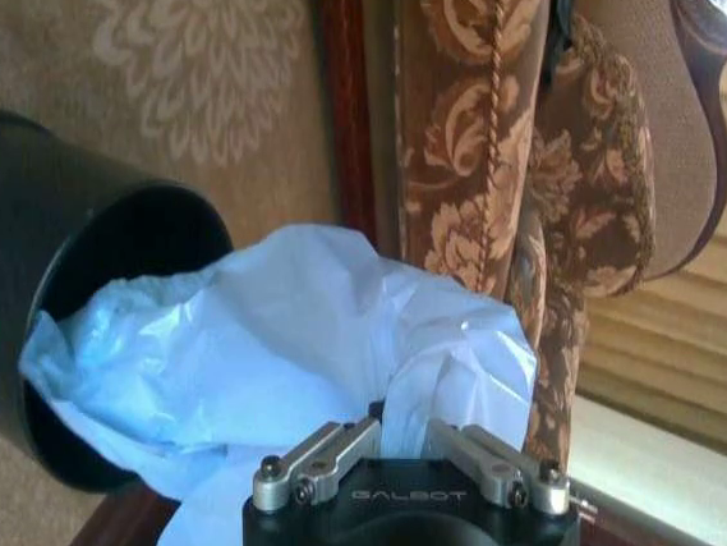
- pixel (x=547, y=229)-pixel (x=372, y=455) closer to camera: pixel (x=372, y=455)
- pixel (x=76, y=453)-pixel (x=666, y=342) closer to camera: pixel (x=76, y=453)
- pixel (x=389, y=492)-pixel (x=454, y=122) closer to camera: pixel (x=389, y=492)
- pixel (x=656, y=315) camera depth (cm): 241.4
